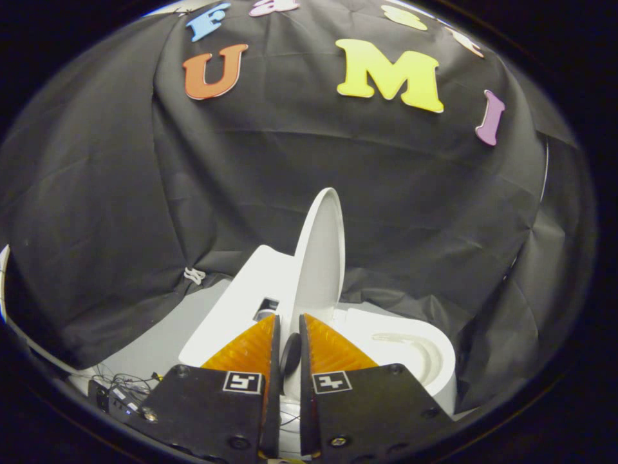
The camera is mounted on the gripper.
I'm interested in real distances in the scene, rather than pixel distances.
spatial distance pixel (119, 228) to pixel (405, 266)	148.2 centimetres
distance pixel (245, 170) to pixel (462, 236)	111.1 centimetres
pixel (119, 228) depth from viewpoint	66.4 centimetres
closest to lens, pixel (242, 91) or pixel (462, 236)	pixel (242, 91)
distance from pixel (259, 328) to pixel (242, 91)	95.1 centimetres
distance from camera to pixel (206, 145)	82.9 centimetres
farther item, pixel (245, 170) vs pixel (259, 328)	pixel (245, 170)
